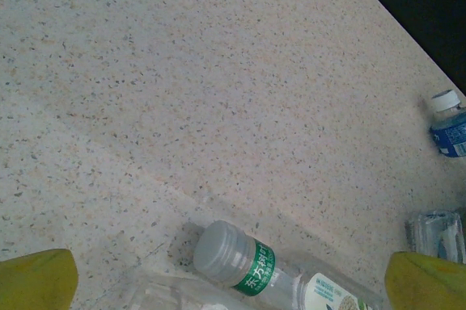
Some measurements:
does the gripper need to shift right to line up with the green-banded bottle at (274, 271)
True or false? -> True.
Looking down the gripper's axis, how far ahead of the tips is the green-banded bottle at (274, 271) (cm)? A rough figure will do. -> 10 cm ahead.
